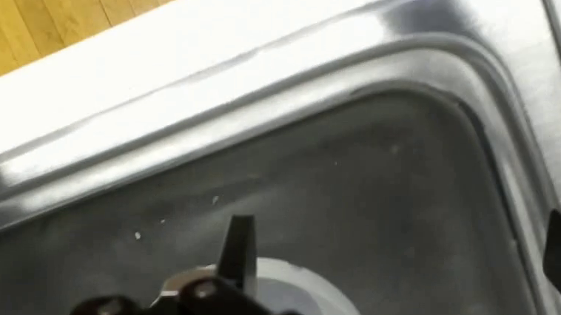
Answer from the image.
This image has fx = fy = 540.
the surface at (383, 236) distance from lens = 30.7 centimetres
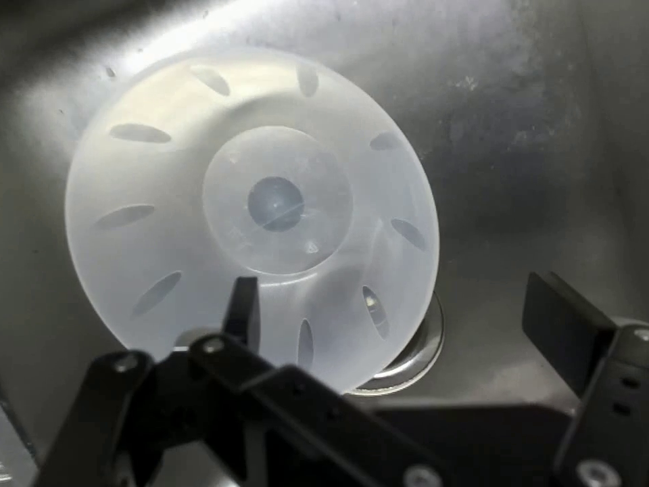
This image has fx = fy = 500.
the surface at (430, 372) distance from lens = 28.1 centimetres
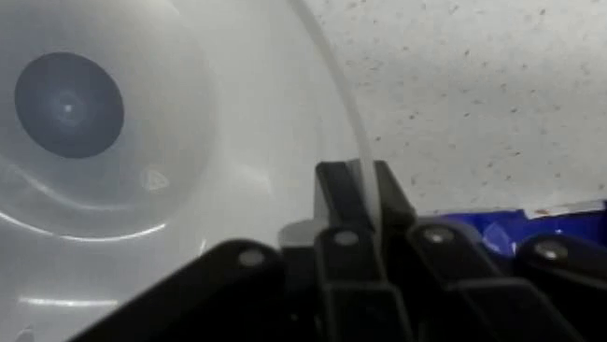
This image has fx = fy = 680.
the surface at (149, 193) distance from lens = 24.1 centimetres
